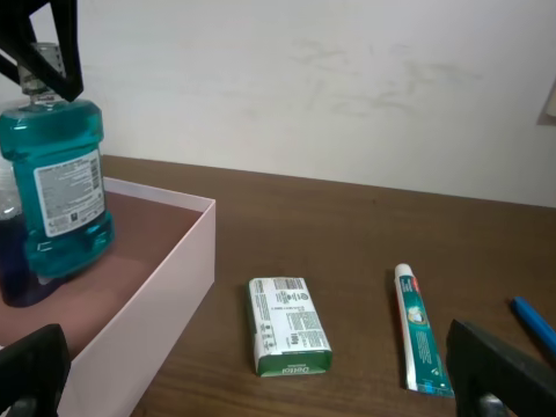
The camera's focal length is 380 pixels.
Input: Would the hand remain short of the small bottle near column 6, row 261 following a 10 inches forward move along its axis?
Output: no
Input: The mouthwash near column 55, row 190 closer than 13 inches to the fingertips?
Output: yes
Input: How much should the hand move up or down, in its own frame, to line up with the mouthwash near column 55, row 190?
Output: down: 1.2 inches
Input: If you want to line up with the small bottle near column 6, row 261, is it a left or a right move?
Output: left
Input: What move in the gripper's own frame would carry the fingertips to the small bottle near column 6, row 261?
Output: left: 7.9 inches, down: 3.8 inches, forward: 7.4 inches
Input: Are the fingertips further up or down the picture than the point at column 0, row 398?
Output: up
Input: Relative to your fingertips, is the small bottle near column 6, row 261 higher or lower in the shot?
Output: higher
